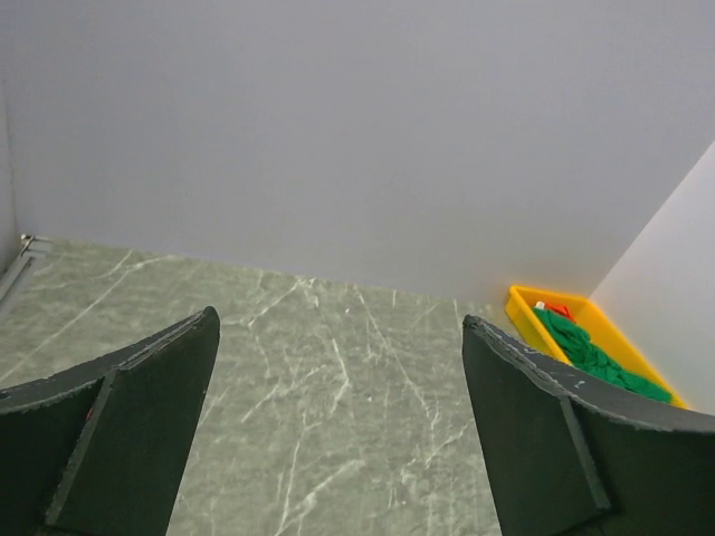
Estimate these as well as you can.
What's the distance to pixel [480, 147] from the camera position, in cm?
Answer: I'd say 77.9 centimeters.
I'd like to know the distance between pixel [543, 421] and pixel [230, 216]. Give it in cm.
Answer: That's roughly 73.9 centimeters.
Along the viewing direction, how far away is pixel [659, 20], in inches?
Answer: 27.7 inches.
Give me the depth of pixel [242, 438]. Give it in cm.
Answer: Its depth is about 54.8 centimeters.
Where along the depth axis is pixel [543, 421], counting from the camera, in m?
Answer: I'd say 0.085 meters.
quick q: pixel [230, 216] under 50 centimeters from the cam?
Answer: no
